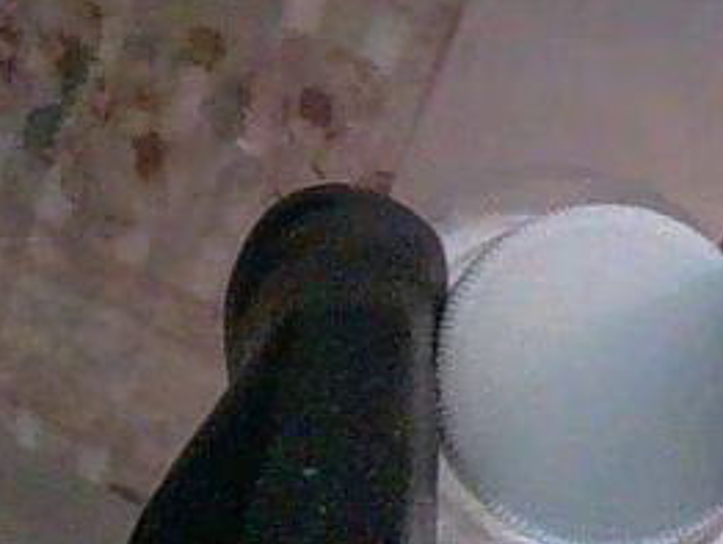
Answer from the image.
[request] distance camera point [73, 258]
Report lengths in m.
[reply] 0.761 m
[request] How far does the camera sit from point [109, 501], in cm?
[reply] 81.0 cm
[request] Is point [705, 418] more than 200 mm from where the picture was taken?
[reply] No
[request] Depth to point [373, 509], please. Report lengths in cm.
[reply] 6.4 cm
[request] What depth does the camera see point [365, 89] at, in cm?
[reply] 66.7 cm
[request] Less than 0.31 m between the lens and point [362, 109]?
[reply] No
